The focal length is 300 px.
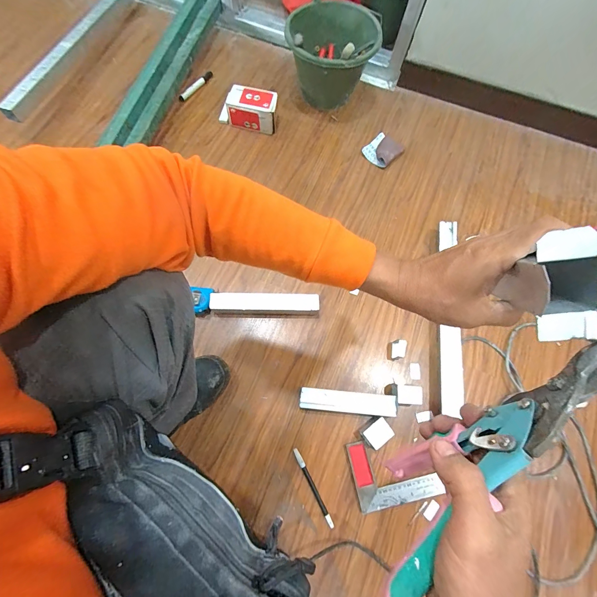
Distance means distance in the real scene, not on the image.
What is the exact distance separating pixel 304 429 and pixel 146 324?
0.462m

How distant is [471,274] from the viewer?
251mm

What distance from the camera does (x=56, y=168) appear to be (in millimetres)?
187

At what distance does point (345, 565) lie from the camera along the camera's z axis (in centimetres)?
54.3

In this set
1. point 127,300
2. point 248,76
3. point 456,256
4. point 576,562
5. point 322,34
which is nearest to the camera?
point 127,300

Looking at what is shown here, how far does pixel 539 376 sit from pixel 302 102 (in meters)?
0.970

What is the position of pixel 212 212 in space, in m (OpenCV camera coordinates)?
(-0.074, -0.074, 0.258)

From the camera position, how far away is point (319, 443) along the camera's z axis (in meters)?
0.602

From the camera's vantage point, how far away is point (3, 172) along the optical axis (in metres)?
0.164

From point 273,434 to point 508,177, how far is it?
882mm

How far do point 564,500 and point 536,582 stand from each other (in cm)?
15.2

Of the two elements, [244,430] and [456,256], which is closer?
[456,256]

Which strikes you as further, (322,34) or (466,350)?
(322,34)

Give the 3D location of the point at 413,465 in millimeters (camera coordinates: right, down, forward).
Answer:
(116, 169, 302)

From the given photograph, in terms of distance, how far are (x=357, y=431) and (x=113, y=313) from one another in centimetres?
53.9

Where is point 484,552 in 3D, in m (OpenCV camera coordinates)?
(0.108, 0.147, 0.174)

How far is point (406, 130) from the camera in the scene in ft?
2.778

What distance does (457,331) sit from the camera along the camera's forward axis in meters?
0.678

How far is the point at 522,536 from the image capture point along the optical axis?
0.611 feet

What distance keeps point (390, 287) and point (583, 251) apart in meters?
0.133

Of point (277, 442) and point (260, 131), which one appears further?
point (260, 131)

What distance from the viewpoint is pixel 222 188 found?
10.21 inches

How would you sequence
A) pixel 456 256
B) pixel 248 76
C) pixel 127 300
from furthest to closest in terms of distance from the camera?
pixel 248 76 → pixel 456 256 → pixel 127 300
